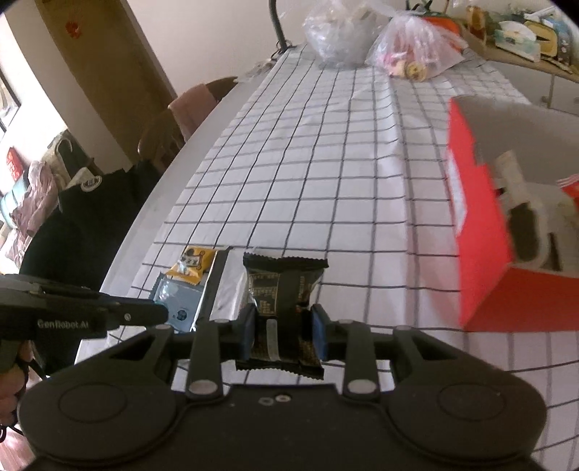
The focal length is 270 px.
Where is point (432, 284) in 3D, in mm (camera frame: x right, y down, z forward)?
(135, 35, 218)

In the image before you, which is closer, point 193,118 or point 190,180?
point 190,180

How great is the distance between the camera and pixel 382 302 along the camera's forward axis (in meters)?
0.224

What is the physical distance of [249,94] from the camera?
2.102ft

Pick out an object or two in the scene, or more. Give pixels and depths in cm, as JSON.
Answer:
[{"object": "red box", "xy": [481, 232], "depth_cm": 15.4}, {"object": "dark packet", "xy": [282, 289], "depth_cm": 13.1}]

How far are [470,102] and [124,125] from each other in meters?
2.363

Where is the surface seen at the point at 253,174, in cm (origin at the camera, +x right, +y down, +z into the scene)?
(-4.6, -10.7, 39.4)

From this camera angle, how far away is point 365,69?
55.1 centimetres

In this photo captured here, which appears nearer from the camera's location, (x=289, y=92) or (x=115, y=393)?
(x=115, y=393)

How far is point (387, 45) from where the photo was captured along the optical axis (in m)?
0.449

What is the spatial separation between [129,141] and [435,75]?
223.3 centimetres

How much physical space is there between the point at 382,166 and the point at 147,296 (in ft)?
1.148

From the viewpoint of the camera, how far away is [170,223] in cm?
38.9

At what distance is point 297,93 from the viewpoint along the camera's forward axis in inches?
21.77

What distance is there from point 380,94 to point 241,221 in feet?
1.202

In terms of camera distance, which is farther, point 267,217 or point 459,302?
point 267,217

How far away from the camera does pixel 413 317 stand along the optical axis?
20.6 cm

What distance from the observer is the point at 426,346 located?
74 mm
